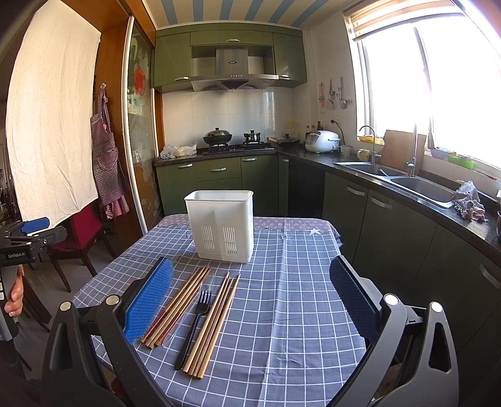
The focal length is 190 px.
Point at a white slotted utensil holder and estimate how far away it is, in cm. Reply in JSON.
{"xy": [221, 224], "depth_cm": 40.5}
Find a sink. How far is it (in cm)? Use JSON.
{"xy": [404, 182], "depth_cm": 80.3}
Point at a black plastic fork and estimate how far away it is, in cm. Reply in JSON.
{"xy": [195, 322], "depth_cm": 27.7}
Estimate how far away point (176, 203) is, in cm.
196.3
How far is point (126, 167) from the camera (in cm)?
119.9
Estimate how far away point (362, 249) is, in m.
0.865
